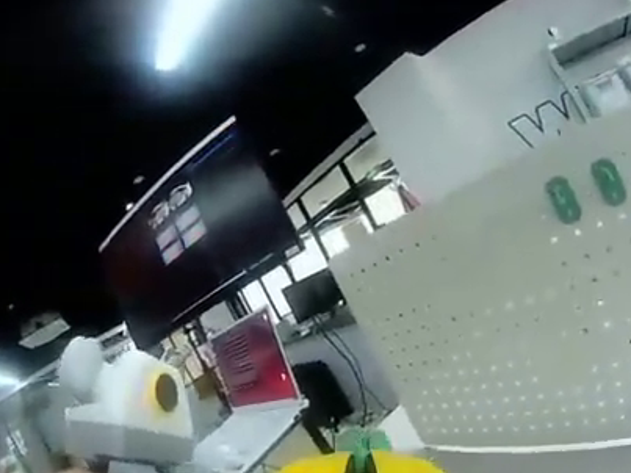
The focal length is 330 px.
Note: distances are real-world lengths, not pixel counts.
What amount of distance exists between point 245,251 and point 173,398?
54.6cm

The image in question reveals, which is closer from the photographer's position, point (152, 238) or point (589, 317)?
point (589, 317)

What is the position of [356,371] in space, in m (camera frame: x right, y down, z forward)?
(0.317, 1.082, 2.486)

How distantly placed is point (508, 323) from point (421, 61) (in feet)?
9.695

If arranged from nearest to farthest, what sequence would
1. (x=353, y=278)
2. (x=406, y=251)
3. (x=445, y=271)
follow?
(x=445, y=271) < (x=406, y=251) < (x=353, y=278)

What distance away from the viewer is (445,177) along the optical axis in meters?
2.682

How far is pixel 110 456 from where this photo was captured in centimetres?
11.5

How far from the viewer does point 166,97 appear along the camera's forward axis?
7.072 ft

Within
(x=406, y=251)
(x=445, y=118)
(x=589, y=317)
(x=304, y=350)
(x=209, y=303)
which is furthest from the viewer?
(x=304, y=350)

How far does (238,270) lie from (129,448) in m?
0.596

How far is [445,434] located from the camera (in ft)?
1.397

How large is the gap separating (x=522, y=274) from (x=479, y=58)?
9.288ft

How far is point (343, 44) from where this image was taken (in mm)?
2388

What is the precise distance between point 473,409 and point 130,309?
2.918 ft

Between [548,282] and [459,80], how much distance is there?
2.856 metres

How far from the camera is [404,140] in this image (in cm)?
286.9

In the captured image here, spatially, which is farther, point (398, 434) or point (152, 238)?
point (152, 238)

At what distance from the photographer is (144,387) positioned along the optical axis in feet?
0.488

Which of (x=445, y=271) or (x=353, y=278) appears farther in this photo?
(x=353, y=278)

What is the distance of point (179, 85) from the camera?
2.102 metres

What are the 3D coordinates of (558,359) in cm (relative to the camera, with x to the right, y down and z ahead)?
(26.7, 12.6, 27.6)

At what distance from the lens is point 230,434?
28.77 inches

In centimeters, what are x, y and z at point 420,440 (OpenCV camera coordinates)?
(18.8, 37.1, 50.0)
